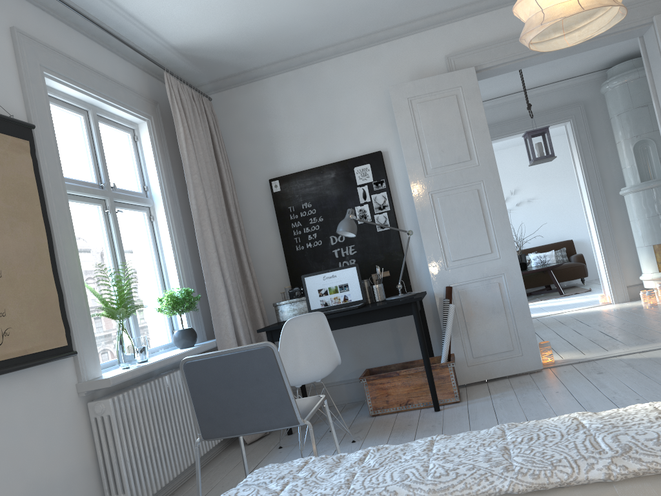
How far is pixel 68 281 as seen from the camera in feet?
9.22

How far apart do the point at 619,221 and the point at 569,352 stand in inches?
119

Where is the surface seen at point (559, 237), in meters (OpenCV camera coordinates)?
(4.35, -0.40, 10.89)

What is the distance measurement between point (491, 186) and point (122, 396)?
295 centimetres

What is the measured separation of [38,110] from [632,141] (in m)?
6.14

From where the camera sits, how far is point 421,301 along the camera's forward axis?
14.1 ft

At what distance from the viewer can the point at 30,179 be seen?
8.76 ft

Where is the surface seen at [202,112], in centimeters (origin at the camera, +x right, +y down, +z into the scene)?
(-100, -114, 448)

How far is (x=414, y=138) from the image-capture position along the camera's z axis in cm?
435

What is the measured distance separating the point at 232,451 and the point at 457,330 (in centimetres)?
183

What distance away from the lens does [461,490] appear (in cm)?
95

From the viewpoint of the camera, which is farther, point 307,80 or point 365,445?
point 307,80

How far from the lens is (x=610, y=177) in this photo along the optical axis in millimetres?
7022

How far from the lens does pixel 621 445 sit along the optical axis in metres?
0.94

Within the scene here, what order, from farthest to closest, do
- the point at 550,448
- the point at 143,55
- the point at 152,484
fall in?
the point at 143,55 > the point at 152,484 > the point at 550,448

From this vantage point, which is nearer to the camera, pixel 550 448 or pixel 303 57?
pixel 550 448

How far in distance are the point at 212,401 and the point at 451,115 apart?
9.71 feet

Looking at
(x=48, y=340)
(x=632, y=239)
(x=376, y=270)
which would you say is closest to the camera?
(x=48, y=340)

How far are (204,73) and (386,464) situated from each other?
410 centimetres

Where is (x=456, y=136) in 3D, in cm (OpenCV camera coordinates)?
(96, -92, 434)

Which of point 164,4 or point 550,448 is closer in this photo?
point 550,448

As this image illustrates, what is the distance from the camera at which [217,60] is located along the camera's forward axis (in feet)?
14.4

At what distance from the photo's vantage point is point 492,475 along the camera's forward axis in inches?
37.6
